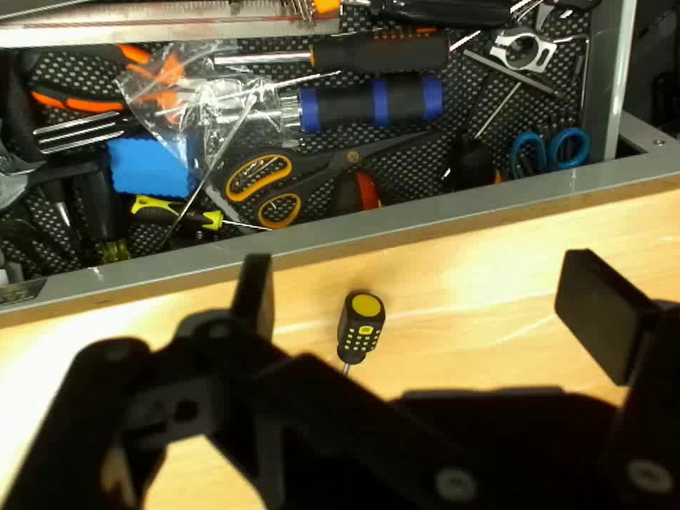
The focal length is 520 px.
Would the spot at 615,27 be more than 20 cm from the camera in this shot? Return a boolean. true
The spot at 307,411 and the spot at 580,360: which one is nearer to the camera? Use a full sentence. Between the spot at 307,411 and the spot at 580,360, the one closer to the camera is the spot at 307,411.
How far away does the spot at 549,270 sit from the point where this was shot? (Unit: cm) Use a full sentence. Seen from the camera, the spot at 549,270 lies at a depth of 46.0 cm.
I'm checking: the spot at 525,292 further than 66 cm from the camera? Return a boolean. false
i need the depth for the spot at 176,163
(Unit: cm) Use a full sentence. From the lens, the spot at 176,163 is about 44.7 cm away.
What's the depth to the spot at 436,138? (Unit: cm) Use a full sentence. The distance between the lens and the spot at 436,138 is 50.4 cm.
